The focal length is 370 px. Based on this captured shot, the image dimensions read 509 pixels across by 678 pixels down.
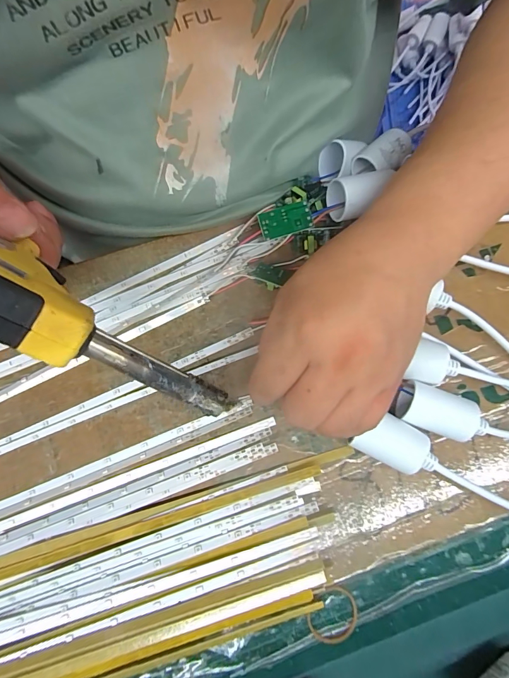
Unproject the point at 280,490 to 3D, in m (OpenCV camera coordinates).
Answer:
(0.017, 0.096, 0.235)

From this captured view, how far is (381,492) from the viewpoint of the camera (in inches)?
9.57

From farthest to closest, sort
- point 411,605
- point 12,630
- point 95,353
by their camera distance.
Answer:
1. point 411,605
2. point 12,630
3. point 95,353

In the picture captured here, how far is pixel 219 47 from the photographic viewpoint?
205 millimetres

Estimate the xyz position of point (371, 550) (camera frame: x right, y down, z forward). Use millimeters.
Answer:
(75, 135, 235)

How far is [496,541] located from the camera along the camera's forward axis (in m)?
0.240

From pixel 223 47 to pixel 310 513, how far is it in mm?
277

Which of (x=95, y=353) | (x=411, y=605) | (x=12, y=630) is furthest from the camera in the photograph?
(x=411, y=605)

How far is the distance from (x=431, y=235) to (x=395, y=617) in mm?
230

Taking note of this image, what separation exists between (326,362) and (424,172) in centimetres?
11.4

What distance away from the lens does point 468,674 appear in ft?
0.735

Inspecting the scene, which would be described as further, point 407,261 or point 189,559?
point 189,559

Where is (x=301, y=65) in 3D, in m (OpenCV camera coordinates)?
(0.027, -0.157, 0.212)

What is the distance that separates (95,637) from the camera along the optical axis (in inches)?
8.17

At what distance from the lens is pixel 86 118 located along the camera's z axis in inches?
8.71

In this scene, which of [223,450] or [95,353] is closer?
[95,353]

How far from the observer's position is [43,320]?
0.522 ft

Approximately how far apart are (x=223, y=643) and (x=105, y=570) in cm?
8.3

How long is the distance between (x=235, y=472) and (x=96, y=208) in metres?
0.207

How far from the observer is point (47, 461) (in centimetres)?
24.3

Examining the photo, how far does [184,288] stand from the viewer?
10.49 inches

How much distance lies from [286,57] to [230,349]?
0.179 meters

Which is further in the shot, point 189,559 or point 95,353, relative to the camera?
point 189,559
